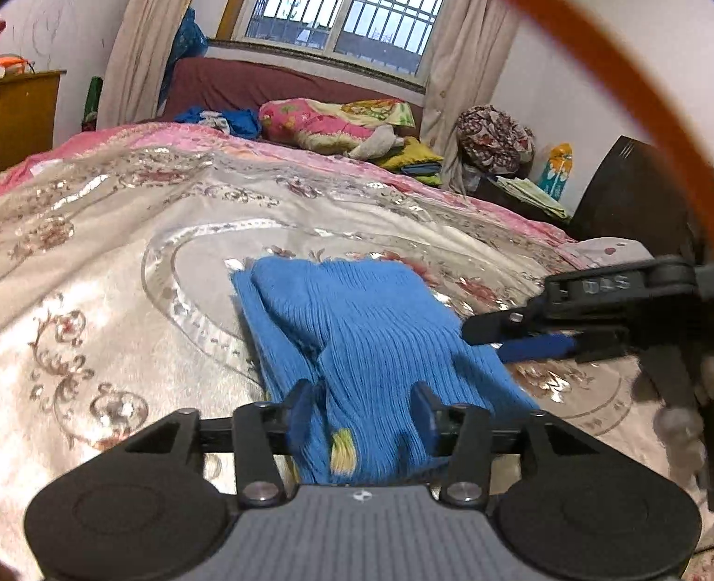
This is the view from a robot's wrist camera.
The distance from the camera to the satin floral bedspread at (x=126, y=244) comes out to 0.30 m.
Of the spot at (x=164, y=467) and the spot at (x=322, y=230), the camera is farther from the spot at (x=322, y=230).
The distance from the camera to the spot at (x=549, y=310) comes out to 0.14 m.
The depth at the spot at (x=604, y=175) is 1.27 m.
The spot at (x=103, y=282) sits 0.24 m from the camera.
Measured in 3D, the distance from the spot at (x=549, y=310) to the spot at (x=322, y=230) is 0.40 m.
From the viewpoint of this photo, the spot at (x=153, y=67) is 1.47 m away.
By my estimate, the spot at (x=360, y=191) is 0.75 m from the camera.
